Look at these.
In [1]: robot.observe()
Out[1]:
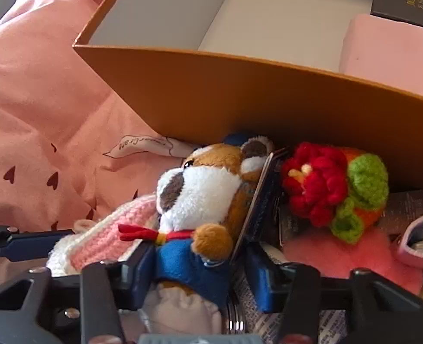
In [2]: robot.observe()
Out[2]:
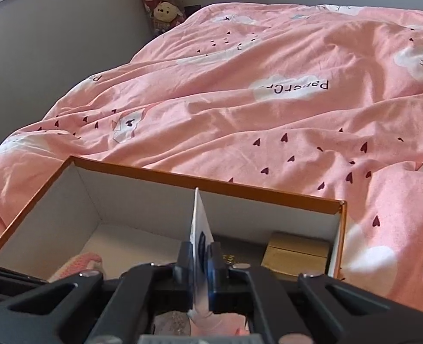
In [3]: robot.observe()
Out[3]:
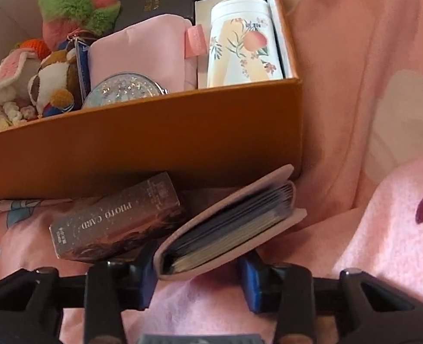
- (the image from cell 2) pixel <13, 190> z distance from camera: 40.6 centimetres.
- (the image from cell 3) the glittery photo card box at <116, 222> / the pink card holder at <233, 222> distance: 9.3 centimetres.
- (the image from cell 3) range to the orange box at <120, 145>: 15.9 centimetres.
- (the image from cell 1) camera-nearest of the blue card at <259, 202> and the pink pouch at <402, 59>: The blue card.
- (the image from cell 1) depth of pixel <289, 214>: 15.1 centimetres.
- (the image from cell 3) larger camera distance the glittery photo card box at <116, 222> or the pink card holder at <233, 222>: The glittery photo card box.
